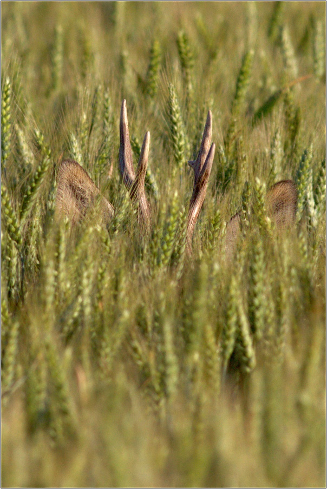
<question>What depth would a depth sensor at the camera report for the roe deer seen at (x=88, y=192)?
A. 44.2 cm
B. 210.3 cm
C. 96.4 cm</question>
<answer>C</answer>
